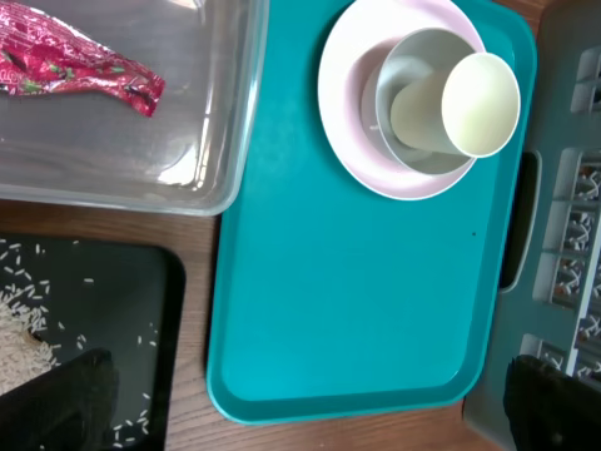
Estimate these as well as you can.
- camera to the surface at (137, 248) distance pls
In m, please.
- 0.316 m.
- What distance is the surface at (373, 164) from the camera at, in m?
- 0.364 m.
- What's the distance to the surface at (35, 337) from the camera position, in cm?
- 29.9 cm.
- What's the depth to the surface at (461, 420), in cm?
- 46.4 cm.
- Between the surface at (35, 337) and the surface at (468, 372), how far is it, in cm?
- 41.5 cm.
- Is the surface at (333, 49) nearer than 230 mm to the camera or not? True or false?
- False.
